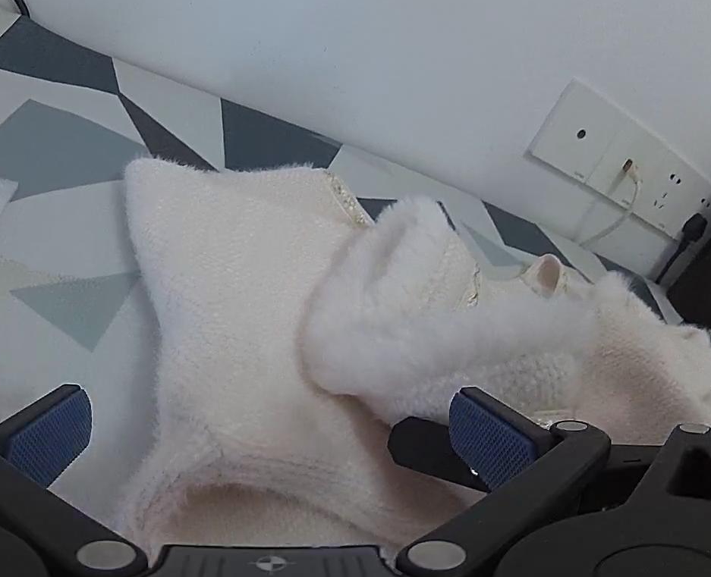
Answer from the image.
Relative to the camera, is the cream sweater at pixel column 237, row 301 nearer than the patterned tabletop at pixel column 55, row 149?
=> yes
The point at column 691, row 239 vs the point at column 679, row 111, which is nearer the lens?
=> the point at column 679, row 111
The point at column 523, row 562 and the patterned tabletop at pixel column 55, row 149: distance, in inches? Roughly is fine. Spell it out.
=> twelve inches
